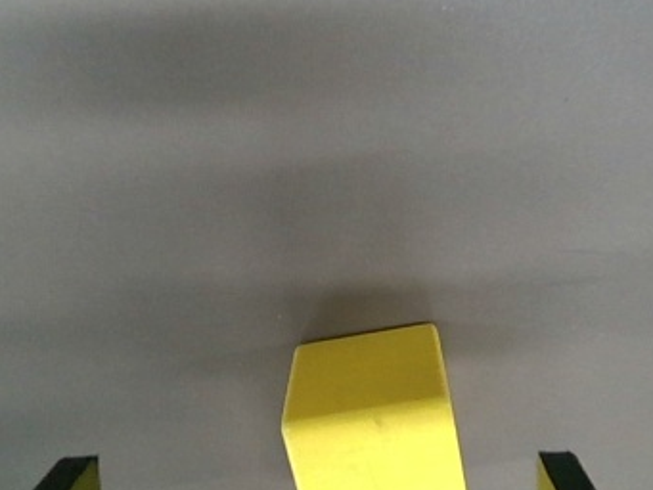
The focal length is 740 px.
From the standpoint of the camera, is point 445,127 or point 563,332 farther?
point 563,332

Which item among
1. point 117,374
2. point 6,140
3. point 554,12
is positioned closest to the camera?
point 554,12

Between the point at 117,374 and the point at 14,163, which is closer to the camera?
the point at 14,163

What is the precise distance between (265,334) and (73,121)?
0.10 meters

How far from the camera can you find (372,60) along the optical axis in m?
0.23

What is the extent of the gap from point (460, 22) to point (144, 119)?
10.3 cm

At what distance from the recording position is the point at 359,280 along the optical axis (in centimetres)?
25.2

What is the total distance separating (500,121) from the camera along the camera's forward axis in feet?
0.75

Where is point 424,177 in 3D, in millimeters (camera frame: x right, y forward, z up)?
(32, 237, 22)

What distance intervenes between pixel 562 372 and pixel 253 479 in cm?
12.0

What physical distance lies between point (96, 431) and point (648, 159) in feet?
0.71

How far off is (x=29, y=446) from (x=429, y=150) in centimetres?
18.3

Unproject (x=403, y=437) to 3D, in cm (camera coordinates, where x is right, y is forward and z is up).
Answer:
(2.2, 21.4, -5.5)

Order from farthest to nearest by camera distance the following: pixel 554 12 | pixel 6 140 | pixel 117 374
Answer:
pixel 117 374 → pixel 6 140 → pixel 554 12

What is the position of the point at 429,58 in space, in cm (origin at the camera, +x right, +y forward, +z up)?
(3.2, 22.4, 5.8)

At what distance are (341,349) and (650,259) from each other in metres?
0.11

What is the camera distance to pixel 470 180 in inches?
9.32

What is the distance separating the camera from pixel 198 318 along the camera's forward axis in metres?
0.26

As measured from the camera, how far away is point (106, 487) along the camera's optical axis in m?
0.29

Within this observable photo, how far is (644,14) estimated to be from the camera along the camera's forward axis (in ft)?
0.70

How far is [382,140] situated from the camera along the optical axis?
23.4 cm

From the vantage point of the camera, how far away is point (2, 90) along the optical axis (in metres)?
0.24

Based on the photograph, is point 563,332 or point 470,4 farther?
point 563,332
